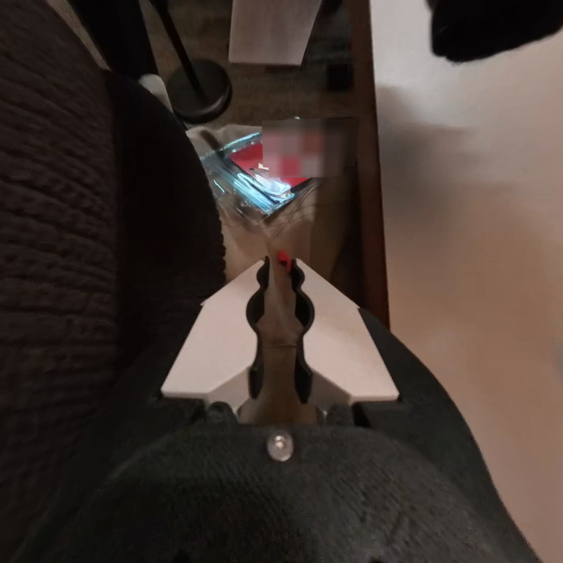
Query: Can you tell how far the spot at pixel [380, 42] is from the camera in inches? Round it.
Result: Estimated at 5 inches.
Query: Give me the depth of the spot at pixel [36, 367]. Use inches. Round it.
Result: Estimated at 3 inches.
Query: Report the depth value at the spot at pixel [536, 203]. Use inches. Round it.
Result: 4 inches, roughly.
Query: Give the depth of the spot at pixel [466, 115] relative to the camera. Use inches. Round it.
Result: Its depth is about 4 inches.
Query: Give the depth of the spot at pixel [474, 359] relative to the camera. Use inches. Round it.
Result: It's roughly 4 inches from the lens.
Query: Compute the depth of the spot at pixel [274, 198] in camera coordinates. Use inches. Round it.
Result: 7 inches from the camera.
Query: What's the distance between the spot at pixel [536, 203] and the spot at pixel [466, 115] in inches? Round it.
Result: It comes to 2 inches.
